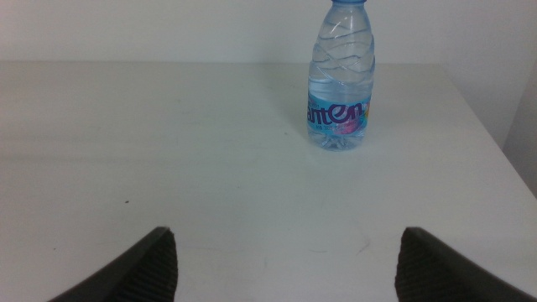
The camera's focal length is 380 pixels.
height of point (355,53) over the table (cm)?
10.8 centimetres
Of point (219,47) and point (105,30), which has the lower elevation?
point (219,47)
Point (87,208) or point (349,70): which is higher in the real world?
point (349,70)
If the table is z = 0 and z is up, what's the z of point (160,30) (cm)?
5.0 centimetres
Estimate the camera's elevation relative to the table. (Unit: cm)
23.5 centimetres
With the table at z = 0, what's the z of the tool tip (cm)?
14.2 centimetres
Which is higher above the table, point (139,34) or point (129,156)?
point (139,34)
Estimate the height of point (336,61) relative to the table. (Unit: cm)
10.0 centimetres
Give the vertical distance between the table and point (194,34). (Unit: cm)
4.4 centimetres
